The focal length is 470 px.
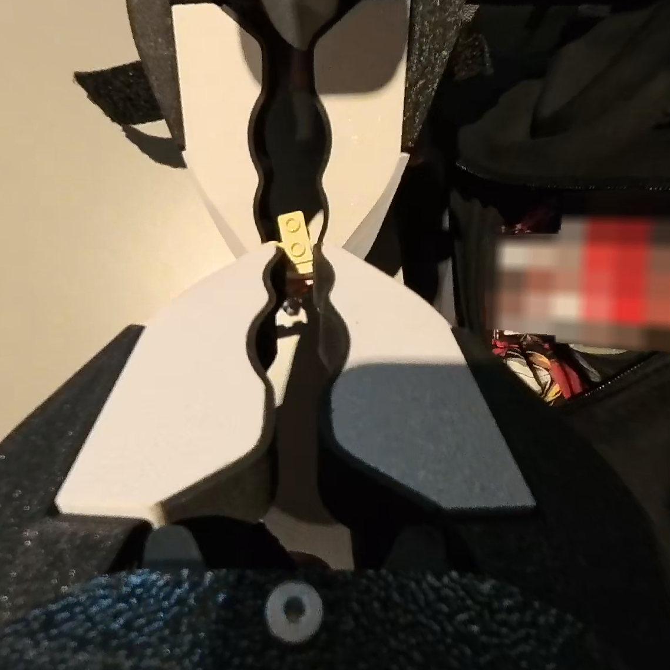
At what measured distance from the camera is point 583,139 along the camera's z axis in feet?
0.819

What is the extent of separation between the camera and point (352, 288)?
4.17 inches

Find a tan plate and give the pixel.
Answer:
(296, 240)

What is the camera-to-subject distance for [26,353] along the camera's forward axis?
20.9cm

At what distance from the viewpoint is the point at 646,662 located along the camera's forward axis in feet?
0.181

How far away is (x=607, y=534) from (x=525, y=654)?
0.022 meters

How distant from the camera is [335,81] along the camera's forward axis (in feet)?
0.423

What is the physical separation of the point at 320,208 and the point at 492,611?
0.184 metres

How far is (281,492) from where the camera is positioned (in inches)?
8.23

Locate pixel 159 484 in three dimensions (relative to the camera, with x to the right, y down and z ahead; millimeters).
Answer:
(-25, 20, 66)

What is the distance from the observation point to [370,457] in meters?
0.072

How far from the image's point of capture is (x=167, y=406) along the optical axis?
0.252 feet

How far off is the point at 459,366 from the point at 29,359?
0.666ft

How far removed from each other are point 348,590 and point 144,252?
194 mm

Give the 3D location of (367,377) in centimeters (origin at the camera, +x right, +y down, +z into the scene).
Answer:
(0.5, 0.7, 8.5)
